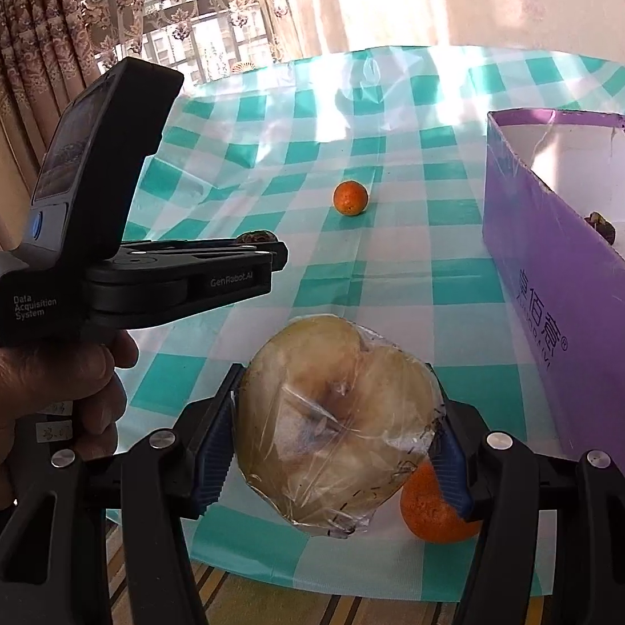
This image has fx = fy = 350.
Of the green-checked cloth at (x=257, y=152) and the small orange at (x=349, y=198), the one nearer the lens is the small orange.
The breadth of the small orange at (x=349, y=198) is about 3.7 cm.
The distance from the camera to the dark wrinkled fruit at (x=596, y=219) is 25.3 cm.
